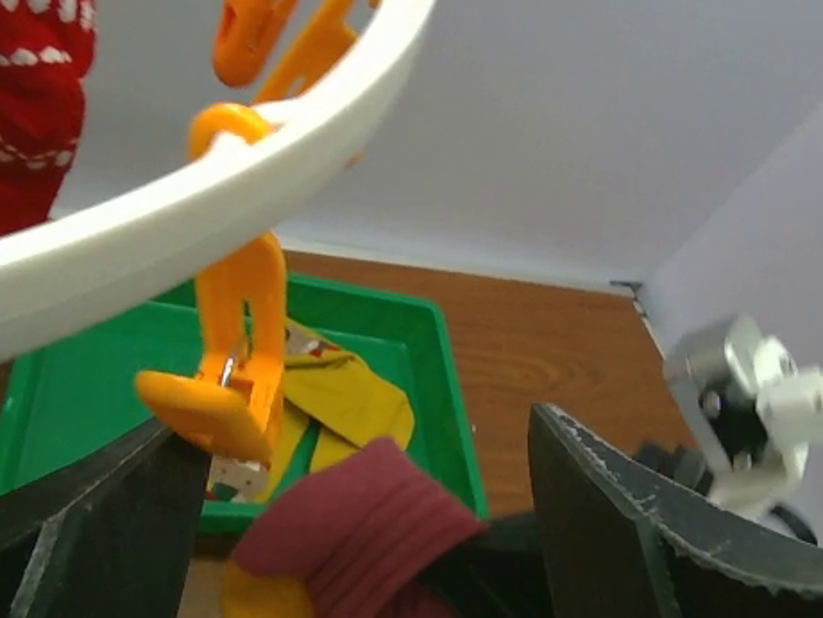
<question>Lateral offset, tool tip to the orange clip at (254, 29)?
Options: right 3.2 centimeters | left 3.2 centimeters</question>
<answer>left 3.2 centimeters</answer>
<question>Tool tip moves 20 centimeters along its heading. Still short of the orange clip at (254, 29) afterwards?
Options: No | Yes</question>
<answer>No</answer>
